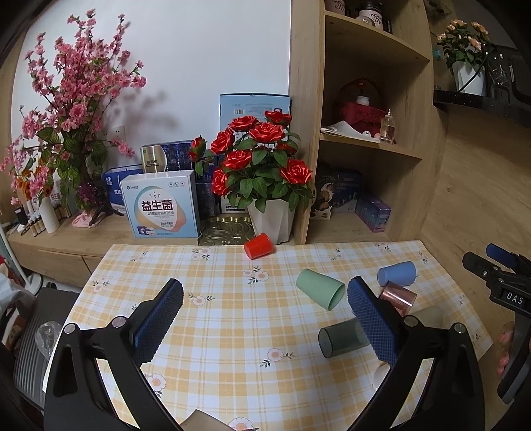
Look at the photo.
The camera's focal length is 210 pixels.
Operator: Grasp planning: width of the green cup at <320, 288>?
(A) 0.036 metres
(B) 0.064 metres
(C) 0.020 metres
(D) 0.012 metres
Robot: B
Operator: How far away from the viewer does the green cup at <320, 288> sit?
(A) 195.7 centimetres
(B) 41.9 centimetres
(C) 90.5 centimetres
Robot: B
